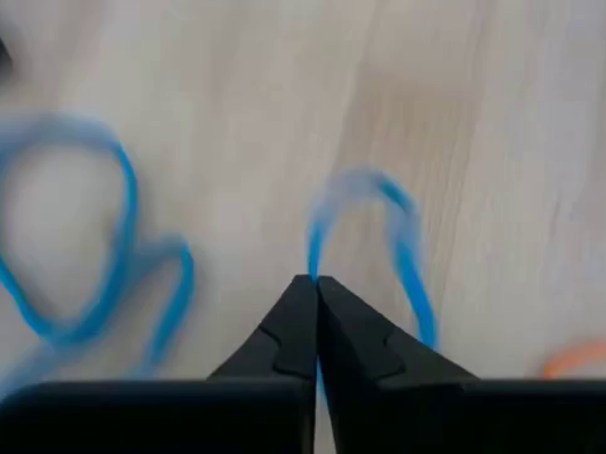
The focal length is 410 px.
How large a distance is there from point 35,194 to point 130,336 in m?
0.06

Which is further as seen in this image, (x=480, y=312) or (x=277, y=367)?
(x=480, y=312)

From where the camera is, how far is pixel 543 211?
0.505ft

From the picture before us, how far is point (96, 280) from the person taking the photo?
0.12 meters

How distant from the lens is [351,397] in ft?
0.24

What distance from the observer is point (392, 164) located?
0.15 m

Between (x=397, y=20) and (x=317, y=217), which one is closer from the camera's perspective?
(x=317, y=217)

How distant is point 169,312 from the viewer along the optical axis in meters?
0.12

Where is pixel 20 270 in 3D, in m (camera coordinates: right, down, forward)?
(-0.087, 0.013, 0.120)

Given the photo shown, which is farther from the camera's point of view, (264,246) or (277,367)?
(264,246)

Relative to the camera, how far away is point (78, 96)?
13.4cm

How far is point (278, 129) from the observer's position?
0.14 m

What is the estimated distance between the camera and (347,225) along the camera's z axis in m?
0.14

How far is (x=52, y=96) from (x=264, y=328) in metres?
0.12

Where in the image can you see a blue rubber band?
[384,252]

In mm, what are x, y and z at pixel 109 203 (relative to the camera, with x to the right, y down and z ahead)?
(-63, -8, 128)

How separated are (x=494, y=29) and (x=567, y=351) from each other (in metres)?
0.12

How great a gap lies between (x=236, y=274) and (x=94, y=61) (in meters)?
0.09
